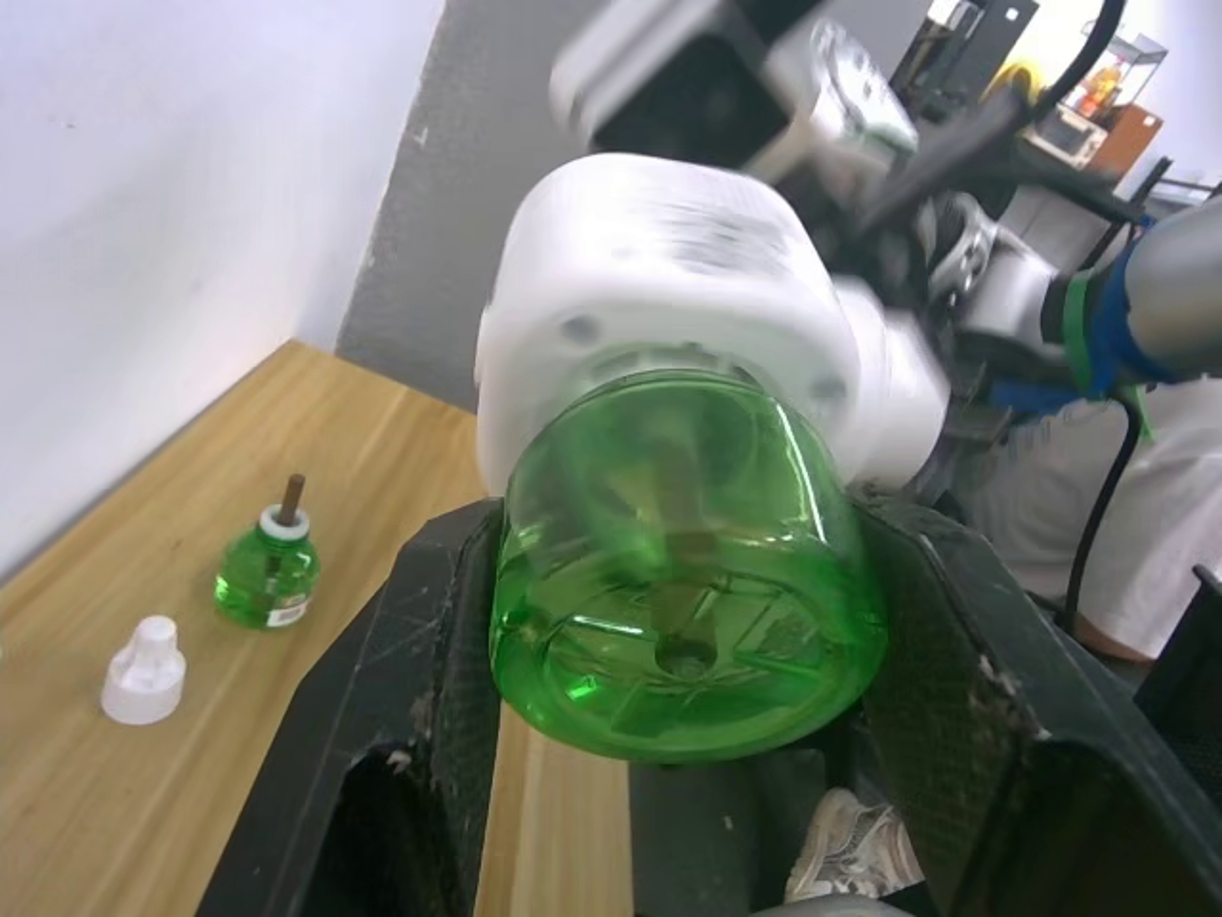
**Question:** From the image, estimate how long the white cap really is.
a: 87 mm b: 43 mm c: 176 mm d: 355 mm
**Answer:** b

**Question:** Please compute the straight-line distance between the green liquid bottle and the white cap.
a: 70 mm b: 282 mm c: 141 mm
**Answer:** b

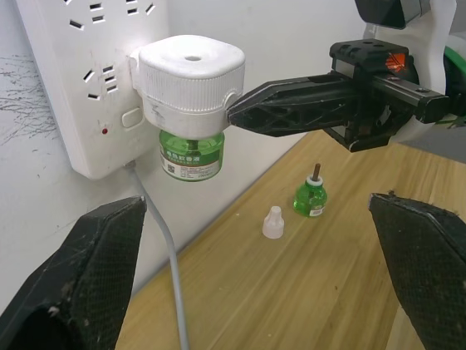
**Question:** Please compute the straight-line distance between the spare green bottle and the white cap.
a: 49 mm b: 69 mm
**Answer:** b

